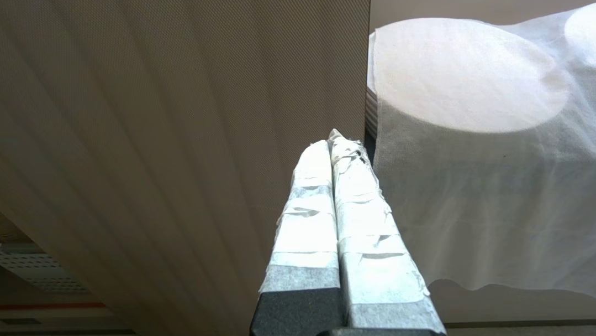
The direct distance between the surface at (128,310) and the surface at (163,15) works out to 53.9 centimetres.
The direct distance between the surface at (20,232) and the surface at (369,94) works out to 60.1 centimetres.
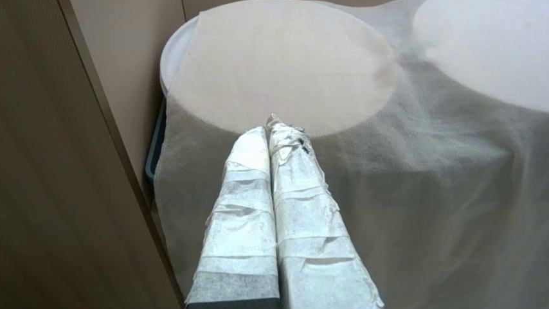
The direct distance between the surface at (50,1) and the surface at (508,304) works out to 55.2 centimetres.
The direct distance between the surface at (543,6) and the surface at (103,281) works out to 57.6 centimetres.
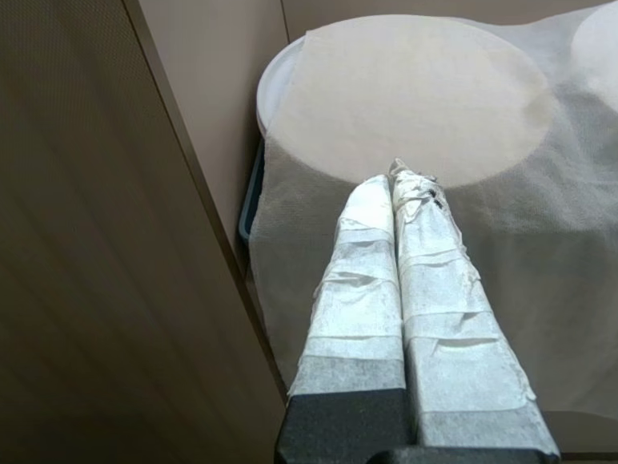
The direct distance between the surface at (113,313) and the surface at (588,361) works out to 40.5 centimetres.
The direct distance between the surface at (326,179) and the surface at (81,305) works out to 22.3 centimetres.
